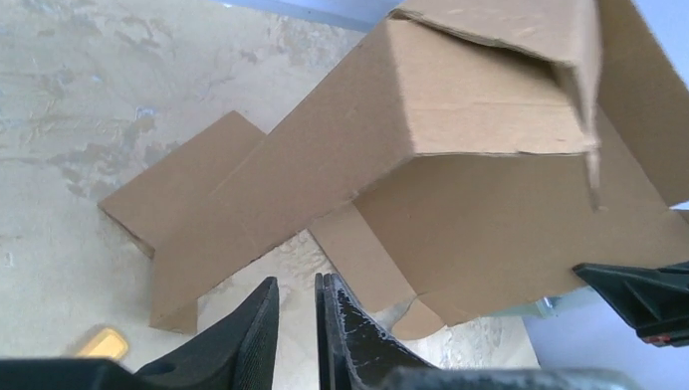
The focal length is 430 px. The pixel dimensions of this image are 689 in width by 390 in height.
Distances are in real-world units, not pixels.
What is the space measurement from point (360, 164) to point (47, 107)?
1.018 ft

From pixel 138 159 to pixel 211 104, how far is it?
10.5cm

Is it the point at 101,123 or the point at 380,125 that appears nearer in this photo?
the point at 380,125

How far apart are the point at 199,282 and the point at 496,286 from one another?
0.304 meters

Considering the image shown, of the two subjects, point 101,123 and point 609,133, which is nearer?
point 609,133

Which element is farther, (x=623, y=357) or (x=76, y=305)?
(x=623, y=357)

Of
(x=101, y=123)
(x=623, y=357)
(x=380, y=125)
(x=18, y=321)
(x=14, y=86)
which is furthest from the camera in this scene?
(x=623, y=357)

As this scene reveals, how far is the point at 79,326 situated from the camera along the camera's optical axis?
0.957ft

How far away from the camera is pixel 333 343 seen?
8.7cm

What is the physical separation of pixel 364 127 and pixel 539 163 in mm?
249

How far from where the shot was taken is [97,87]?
36.1cm

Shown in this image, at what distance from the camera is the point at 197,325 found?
0.351 metres

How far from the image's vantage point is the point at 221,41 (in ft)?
1.572

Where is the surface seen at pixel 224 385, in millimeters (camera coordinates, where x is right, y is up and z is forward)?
(-18, -28, 61)

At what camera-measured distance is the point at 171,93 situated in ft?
1.350

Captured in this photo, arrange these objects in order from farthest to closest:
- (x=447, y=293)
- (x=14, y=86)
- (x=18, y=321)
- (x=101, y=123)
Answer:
(x=447, y=293)
(x=101, y=123)
(x=14, y=86)
(x=18, y=321)

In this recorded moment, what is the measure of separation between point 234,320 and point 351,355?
0.034 meters

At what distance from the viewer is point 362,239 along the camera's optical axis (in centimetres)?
49.0

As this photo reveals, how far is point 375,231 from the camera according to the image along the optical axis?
0.491 metres

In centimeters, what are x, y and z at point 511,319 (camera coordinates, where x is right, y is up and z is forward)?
(28.0, -21.1, 72.3)

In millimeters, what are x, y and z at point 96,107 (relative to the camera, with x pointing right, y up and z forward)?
(-211, 74, 354)

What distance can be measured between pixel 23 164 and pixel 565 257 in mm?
439

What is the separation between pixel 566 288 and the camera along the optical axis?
15.56 inches
